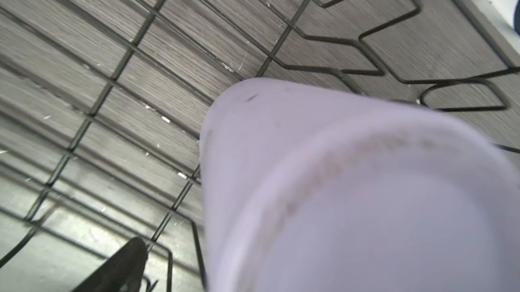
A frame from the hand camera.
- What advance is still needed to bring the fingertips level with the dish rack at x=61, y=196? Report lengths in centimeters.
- approximately 6.1 centimeters
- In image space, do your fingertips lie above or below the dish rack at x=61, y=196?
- below
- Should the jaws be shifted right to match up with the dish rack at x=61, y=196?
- no
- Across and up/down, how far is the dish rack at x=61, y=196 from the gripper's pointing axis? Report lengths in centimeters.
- left: 14.6 centimeters and down: 3.4 centimeters
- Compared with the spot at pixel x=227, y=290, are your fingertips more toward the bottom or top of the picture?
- top
